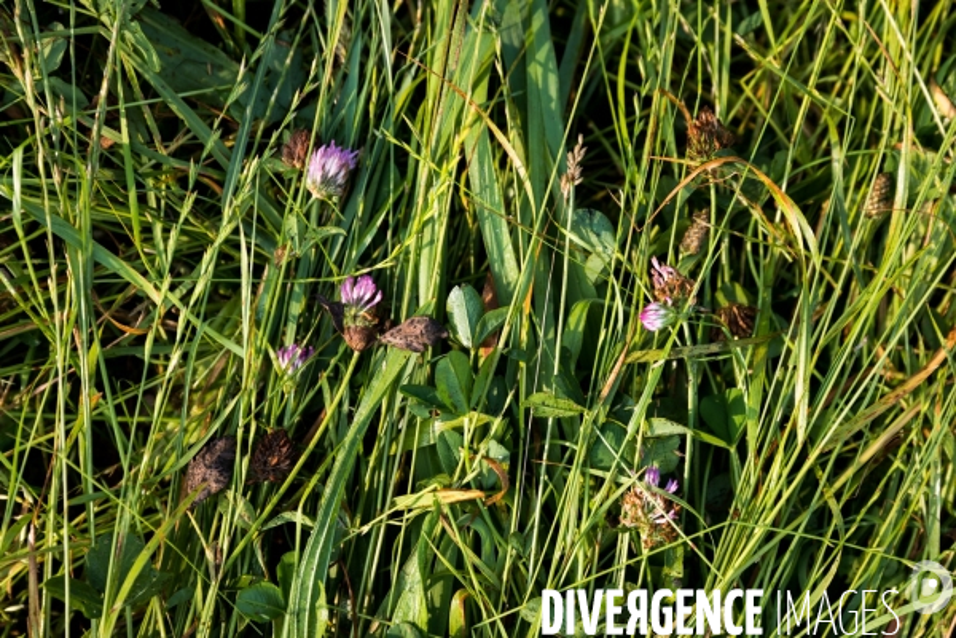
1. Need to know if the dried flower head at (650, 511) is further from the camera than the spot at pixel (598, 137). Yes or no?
No
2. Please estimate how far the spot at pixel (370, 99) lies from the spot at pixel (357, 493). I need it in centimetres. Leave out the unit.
14.5
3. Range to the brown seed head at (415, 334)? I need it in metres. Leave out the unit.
0.507
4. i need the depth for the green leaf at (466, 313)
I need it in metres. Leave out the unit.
0.520
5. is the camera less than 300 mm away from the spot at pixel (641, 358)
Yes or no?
No
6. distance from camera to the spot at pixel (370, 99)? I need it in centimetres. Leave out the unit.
54.5
